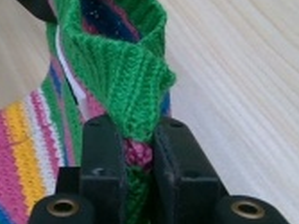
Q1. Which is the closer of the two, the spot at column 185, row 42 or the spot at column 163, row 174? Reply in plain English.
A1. Looks like the spot at column 163, row 174.

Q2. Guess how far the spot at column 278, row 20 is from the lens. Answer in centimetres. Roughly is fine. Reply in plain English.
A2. It's about 30cm away.

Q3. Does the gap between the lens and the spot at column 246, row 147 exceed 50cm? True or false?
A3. false

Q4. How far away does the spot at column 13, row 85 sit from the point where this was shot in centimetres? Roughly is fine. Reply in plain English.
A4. 27cm from the camera.

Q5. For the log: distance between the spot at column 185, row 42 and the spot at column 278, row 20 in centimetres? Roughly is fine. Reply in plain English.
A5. 7cm or so.

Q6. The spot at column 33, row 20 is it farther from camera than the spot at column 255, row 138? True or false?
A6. true

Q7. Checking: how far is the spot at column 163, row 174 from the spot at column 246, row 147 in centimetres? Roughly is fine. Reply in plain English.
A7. Estimated: 17cm.

